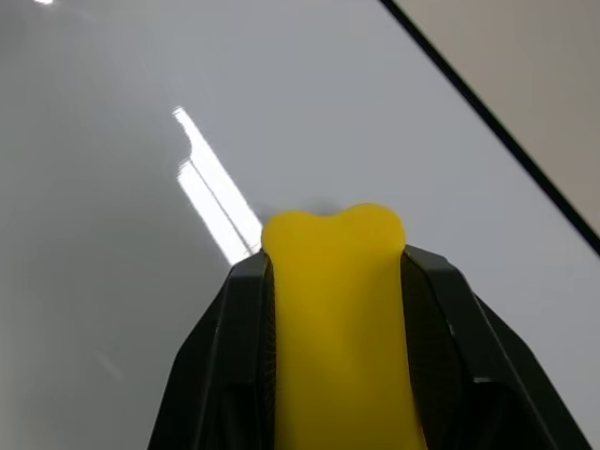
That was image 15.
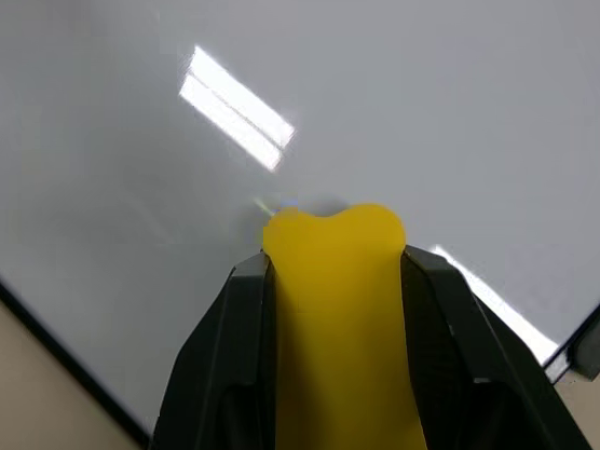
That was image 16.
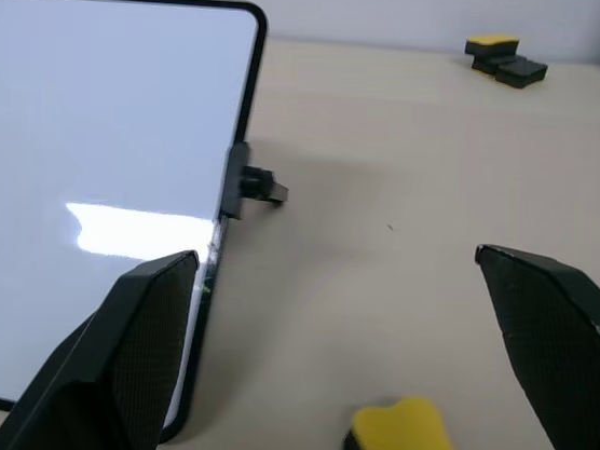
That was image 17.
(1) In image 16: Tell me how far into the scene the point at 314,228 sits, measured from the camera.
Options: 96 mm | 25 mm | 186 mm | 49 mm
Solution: 96 mm
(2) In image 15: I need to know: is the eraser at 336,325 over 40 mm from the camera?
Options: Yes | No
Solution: Yes
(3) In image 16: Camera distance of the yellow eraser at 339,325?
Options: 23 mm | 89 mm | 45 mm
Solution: 89 mm
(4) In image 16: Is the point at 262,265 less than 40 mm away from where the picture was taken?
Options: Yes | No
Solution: No
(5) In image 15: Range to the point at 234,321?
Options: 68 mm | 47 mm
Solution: 68 mm
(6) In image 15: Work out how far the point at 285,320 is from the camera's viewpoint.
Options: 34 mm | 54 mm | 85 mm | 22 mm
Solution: 85 mm
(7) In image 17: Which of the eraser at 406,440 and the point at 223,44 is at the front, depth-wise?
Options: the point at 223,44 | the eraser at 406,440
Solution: the eraser at 406,440
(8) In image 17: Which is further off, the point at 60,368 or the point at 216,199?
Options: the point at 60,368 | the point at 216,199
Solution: the point at 216,199
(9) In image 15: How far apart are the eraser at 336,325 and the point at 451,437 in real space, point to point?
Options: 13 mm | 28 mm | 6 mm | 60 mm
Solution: 28 mm
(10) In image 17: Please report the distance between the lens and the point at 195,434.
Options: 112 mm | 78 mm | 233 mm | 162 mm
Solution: 162 mm
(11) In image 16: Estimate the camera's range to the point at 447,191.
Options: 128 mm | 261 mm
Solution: 128 mm
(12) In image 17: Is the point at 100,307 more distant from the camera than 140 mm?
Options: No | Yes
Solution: No
